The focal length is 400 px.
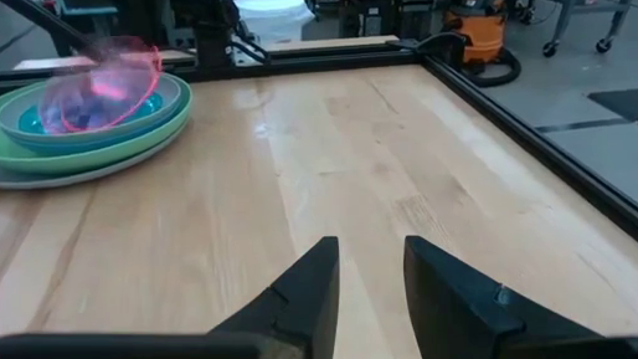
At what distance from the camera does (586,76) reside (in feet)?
9.820

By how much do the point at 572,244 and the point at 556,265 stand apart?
3.6 centimetres

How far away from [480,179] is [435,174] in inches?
1.93

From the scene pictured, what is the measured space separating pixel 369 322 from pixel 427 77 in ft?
1.644

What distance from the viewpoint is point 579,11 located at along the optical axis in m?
3.303

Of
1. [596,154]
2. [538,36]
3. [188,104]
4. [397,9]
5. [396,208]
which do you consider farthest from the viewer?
[538,36]

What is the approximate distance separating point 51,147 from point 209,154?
6.17 inches

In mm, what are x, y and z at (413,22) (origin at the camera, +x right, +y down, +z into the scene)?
(705, -1157, 2969)

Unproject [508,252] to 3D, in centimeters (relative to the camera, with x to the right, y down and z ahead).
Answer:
(16.4, 6.3, 34.2)

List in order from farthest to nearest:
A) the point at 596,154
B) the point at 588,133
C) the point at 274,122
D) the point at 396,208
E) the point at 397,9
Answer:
the point at 397,9
the point at 588,133
the point at 596,154
the point at 274,122
the point at 396,208

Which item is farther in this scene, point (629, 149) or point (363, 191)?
point (629, 149)

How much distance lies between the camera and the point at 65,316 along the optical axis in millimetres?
296

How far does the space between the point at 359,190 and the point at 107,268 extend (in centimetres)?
24.0

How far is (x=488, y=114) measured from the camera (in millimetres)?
551

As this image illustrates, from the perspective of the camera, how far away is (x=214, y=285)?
0.318 metres

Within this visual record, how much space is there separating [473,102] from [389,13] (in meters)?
2.632

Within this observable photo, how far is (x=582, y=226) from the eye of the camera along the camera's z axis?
367 millimetres

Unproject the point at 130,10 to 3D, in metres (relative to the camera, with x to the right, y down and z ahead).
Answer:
(-0.219, -0.197, 0.475)

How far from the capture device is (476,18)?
2947 millimetres

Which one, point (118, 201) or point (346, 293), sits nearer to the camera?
point (346, 293)

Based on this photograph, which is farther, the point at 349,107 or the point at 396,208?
the point at 349,107

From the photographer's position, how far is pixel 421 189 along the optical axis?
0.419 meters

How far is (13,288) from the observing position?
31.8 centimetres
